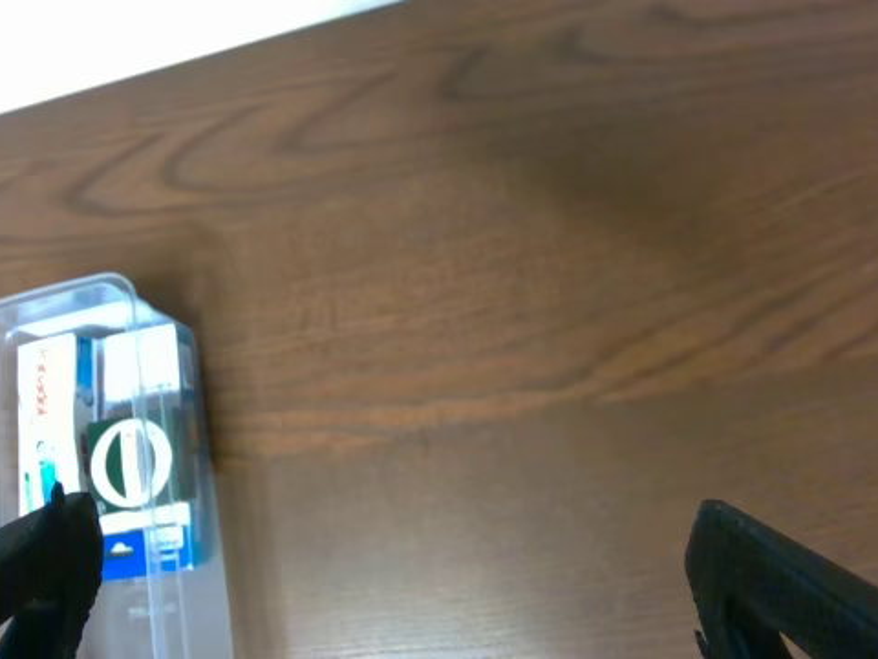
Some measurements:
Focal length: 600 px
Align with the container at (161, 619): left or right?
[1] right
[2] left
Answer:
2
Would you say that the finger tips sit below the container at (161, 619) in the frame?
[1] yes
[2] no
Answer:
2
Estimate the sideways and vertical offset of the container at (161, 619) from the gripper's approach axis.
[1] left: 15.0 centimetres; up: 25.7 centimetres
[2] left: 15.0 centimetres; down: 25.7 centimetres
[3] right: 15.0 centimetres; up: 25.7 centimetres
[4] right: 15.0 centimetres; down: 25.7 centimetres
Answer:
2
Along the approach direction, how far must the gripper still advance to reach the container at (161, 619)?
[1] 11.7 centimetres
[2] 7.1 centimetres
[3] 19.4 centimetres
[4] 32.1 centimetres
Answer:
3
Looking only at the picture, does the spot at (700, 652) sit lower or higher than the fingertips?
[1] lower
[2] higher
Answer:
1
